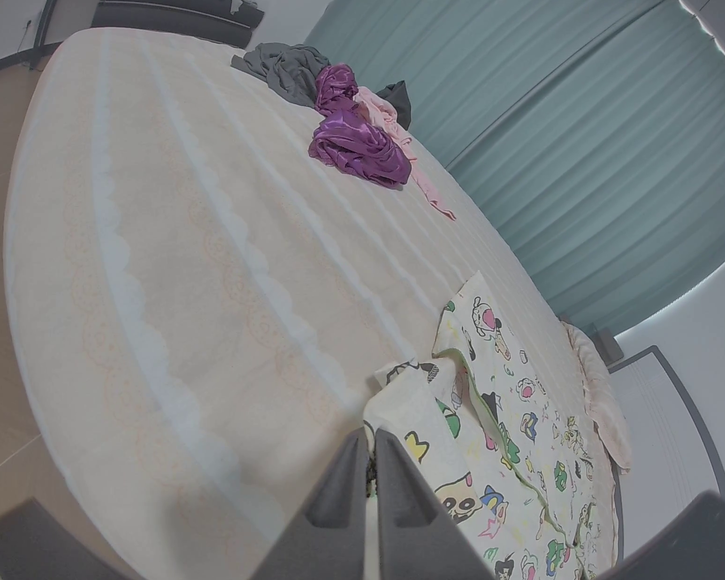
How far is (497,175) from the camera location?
50.07 inches

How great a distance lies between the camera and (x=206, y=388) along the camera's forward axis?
9.5 centimetres

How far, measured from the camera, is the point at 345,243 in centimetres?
22.8

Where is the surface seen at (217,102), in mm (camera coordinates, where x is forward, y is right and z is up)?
(238, -186, 242)

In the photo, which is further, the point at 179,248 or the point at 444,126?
the point at 444,126

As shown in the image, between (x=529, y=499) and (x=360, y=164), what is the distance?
18.68 inches

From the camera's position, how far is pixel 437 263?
348mm

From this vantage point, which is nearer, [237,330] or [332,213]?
[237,330]

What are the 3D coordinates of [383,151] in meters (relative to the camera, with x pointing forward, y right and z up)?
(0.370, 0.033, 0.228)

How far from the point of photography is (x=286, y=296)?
153 mm

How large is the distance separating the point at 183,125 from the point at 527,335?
0.669m

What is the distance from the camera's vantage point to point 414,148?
0.926 m

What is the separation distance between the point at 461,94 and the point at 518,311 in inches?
56.26

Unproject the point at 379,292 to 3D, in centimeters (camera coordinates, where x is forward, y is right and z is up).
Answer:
(21.8, 1.6, -0.2)

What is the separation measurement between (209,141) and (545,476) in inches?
21.60

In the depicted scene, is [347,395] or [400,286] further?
[400,286]

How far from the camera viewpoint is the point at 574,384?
0.592 meters

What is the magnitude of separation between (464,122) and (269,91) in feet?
4.419

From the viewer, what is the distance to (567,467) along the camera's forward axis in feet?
0.827

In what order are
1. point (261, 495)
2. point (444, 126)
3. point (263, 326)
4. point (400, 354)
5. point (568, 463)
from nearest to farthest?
point (261, 495) < point (263, 326) < point (400, 354) < point (568, 463) < point (444, 126)

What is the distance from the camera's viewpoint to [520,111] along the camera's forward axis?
106.1cm

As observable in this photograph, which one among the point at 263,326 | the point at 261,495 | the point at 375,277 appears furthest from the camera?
the point at 375,277

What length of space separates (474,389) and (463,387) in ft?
0.055
